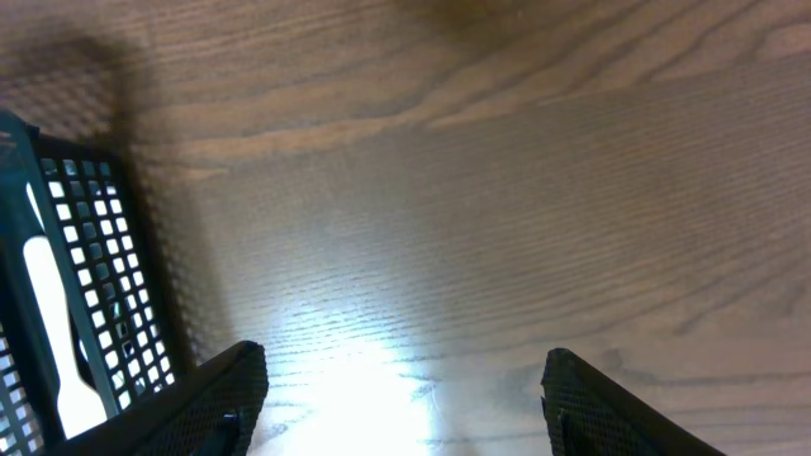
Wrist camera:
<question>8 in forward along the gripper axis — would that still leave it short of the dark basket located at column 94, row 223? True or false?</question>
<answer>false</answer>
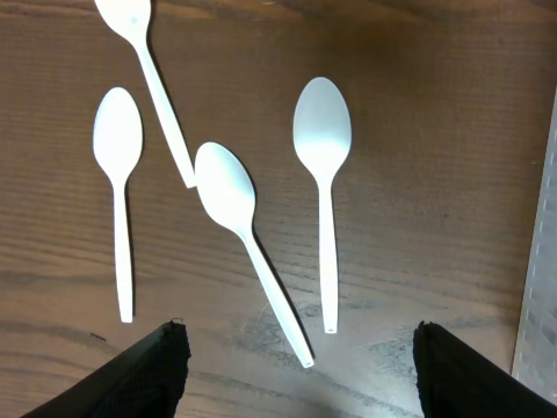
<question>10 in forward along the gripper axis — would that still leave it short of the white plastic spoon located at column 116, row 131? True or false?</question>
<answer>false</answer>
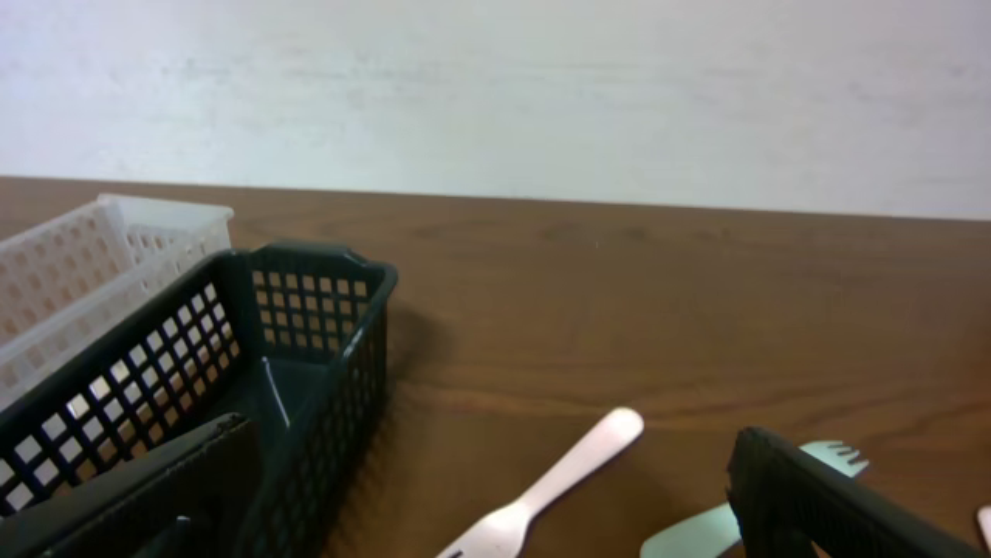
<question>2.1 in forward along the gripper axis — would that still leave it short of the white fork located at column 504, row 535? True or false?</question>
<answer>true</answer>
